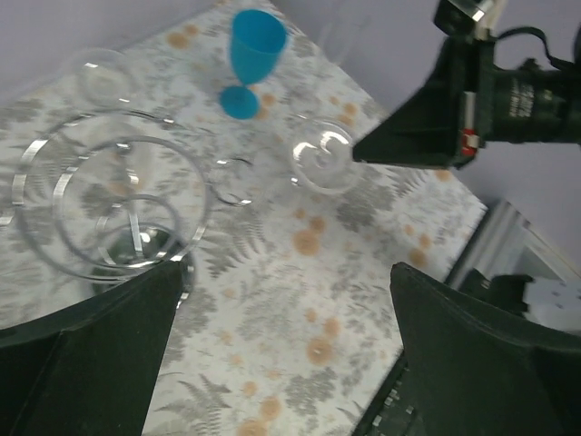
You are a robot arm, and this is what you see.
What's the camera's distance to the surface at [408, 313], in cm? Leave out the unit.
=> 12.6
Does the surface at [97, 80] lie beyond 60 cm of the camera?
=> no
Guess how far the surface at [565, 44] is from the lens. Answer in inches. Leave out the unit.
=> 21.6
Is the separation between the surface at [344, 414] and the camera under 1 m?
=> yes
